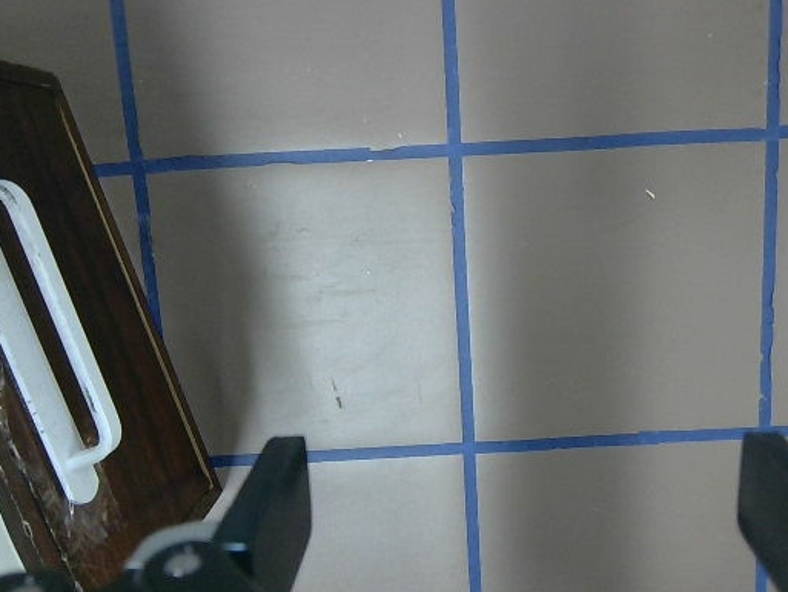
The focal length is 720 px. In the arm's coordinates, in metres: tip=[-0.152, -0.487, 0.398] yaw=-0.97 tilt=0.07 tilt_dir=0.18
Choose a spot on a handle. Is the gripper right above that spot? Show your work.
Handle: at (71, 457)
Going straight down, the gripper lands at: (484, 251)
Offset right in the picture ~ -0.235 m
Offset up in the picture ~ -0.092 m
Picture right, in the arm's axes = (cos(yaw), sin(yaw)) = (cos(-0.97), sin(-0.97)) = (0.565, -0.825)
Picture up, in the arm's axes = (-sin(yaw), cos(yaw)) = (0.825, 0.565)
Move = offset right * picture right + offset up * picture up = -0.235 * (0.565, -0.825) + (-0.092) * (0.825, 0.565) = (-0.209, 0.142) m
Goal = tip + move = (-0.152, -0.487) + (-0.209, 0.142) = (-0.361, -0.345) m
Length of the move = sqrt((-0.209)**2 + 0.142**2) = 0.253 m
Lined up (within 0.02 m)? 0.253 >= 0.02, so no
